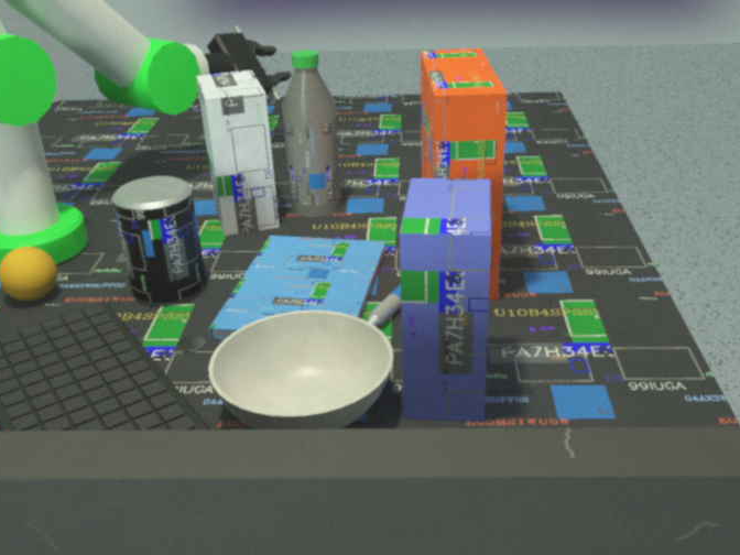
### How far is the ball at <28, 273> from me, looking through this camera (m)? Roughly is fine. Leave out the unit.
0.80

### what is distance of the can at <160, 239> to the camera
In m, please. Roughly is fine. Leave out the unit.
0.78

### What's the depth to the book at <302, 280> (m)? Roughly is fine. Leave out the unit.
0.83

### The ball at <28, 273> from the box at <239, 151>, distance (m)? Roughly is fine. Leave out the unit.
0.25

